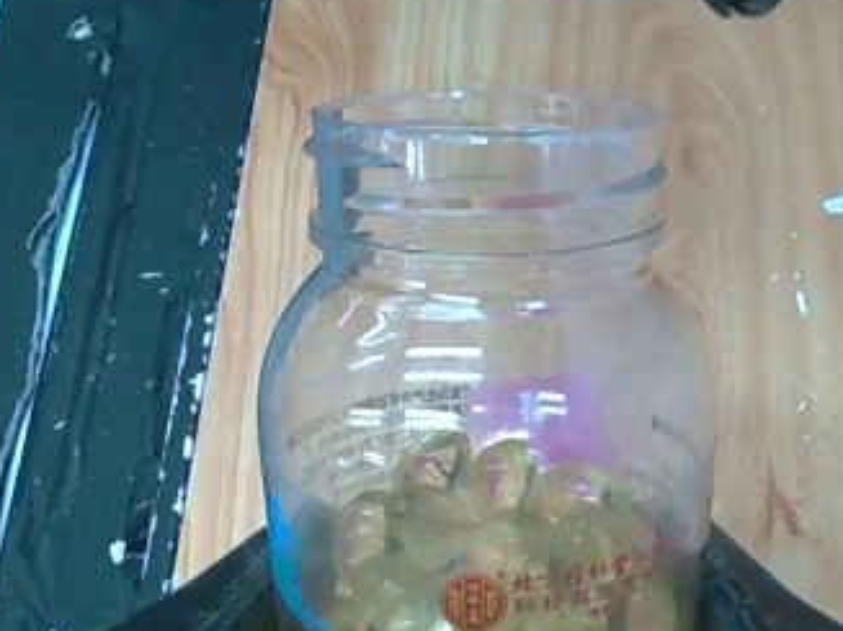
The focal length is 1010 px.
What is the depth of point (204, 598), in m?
0.11
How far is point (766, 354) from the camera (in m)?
0.34
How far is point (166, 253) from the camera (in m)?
0.38
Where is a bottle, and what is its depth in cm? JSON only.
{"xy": [488, 413], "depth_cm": 8.9}
